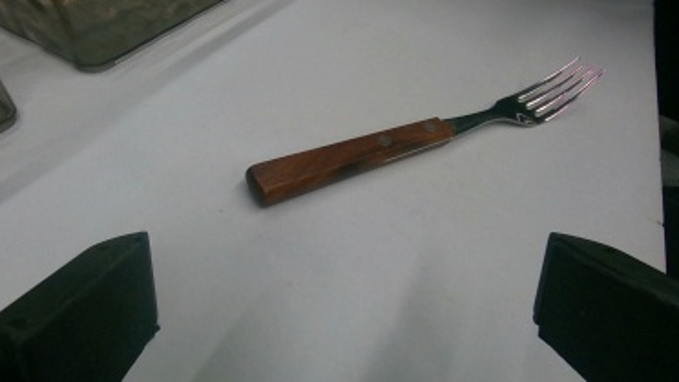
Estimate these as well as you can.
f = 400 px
How broad is the reddish-brown wooden handle? In cm, please. Number only.
1.5
depth from camera for the reddish-brown wooden handle
In cm, please. Number only.
15.3
